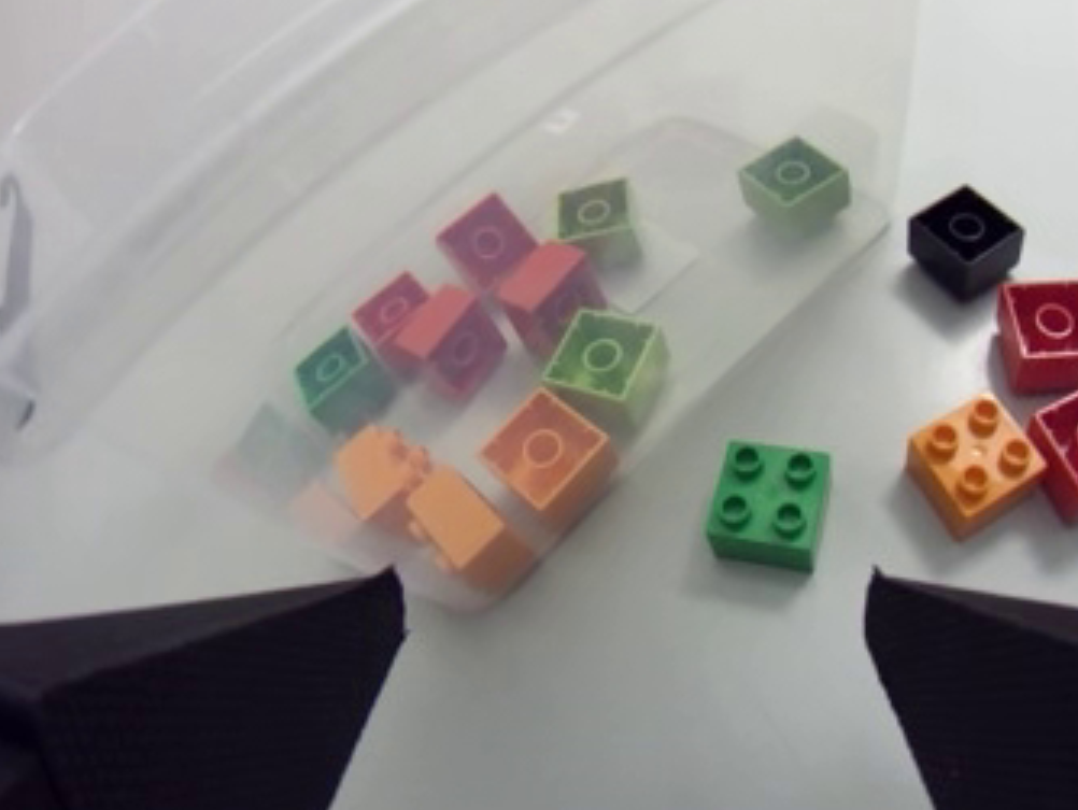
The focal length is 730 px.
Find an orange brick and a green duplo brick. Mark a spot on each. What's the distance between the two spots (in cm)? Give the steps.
Orange brick: at (973, 463), depth ≈ 19.2 cm
Green duplo brick: at (766, 511), depth ≈ 20.5 cm
Gap across the image ≈ 6.0 cm
Depth gap = 20.5 − 19.2 = 1.3 cm
Distance = √(gap across the image² + depth gap²) = √(6.0² + 1.3²) = 6.1 cm
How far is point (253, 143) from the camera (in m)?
0.084
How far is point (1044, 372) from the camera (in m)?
0.206
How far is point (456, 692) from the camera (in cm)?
21.9
